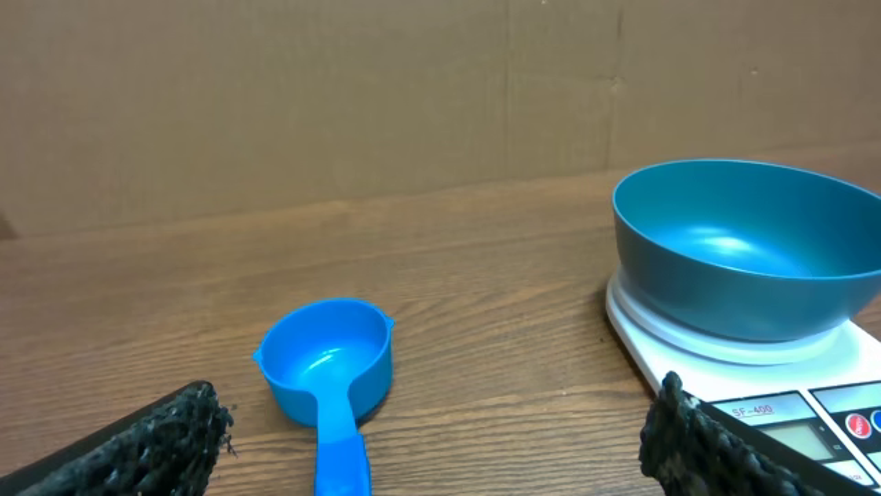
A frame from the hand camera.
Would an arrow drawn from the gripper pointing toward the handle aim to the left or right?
left
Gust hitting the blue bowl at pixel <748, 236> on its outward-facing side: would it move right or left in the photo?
left
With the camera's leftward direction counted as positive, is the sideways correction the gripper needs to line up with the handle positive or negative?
positive
